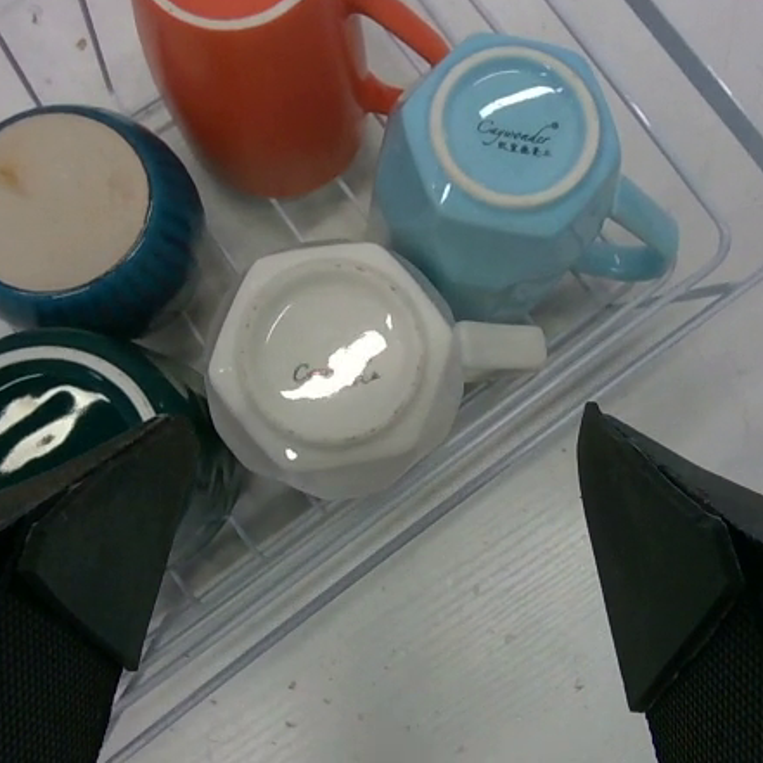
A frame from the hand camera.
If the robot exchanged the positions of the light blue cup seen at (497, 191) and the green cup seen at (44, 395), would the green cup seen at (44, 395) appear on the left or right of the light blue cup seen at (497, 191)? Right
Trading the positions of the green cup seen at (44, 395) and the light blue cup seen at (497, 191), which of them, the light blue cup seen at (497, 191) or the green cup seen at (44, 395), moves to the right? The green cup
